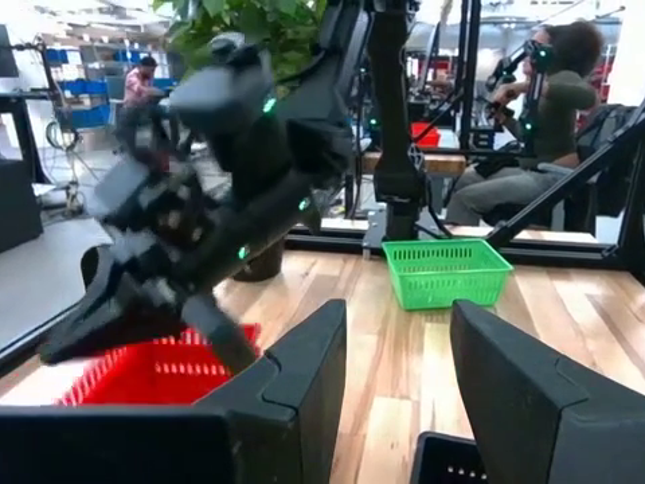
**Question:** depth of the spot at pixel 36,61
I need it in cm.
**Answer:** It's about 382.9 cm away.

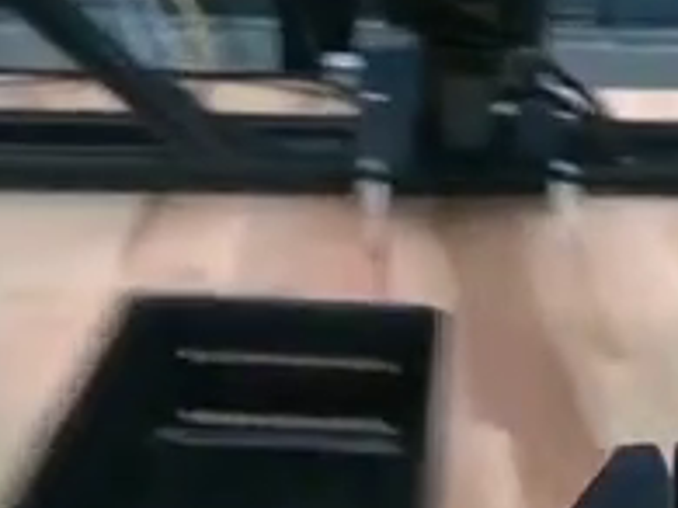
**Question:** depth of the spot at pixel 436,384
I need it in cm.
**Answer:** It's about 36.1 cm away.

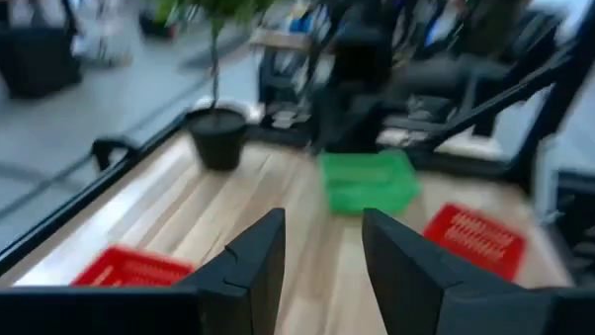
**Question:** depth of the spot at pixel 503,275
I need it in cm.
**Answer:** It's about 43.0 cm away.

